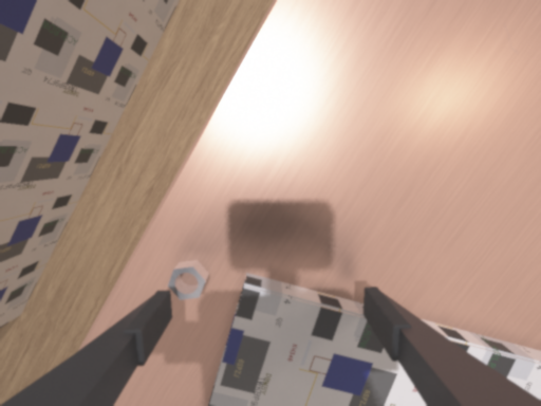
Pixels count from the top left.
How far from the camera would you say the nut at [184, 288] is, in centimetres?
~13.5 centimetres
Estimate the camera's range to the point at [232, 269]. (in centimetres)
~13.7 centimetres
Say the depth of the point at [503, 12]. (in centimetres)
~11.8 centimetres
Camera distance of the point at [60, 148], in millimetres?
~579 millimetres
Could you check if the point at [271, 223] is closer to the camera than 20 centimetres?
yes
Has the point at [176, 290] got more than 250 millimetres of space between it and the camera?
no
